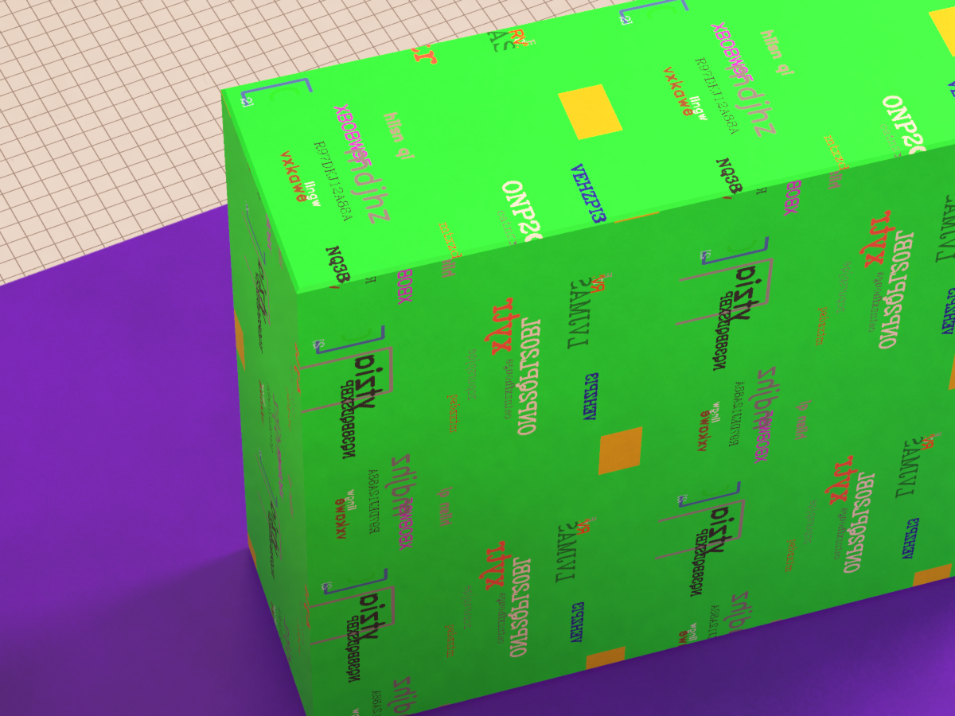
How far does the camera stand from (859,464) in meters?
0.841

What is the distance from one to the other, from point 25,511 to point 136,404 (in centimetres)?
4.4

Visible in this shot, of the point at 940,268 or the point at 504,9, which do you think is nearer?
the point at 940,268

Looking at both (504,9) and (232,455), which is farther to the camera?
(504,9)

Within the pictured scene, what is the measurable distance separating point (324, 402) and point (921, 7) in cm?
15.9

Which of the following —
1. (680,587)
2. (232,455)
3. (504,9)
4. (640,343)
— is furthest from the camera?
(504,9)

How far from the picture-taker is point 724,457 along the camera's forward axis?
82.3cm

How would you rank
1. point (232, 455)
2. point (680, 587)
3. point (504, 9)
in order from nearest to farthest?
point (680, 587), point (232, 455), point (504, 9)

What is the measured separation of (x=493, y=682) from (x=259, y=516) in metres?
0.069

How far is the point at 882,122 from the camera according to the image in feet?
2.506

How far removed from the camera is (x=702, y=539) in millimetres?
845

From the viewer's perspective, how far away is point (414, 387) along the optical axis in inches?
30.20

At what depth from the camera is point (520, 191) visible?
2.460 ft

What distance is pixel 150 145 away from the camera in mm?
1853

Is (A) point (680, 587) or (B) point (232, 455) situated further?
(B) point (232, 455)

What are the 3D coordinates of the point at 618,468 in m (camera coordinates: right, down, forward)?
(0.032, 0.025, 0.813)

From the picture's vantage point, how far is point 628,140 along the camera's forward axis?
75.9cm

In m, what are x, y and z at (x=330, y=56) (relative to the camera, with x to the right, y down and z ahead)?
(-0.078, -0.161, 1.896)

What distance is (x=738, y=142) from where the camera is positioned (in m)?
0.759

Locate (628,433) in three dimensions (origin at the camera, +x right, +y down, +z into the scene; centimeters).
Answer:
(3.4, 1.7, 80.4)

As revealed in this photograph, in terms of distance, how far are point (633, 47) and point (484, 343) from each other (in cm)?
7.4

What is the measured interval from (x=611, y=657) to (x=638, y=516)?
0.183 ft

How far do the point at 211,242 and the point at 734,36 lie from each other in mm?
225
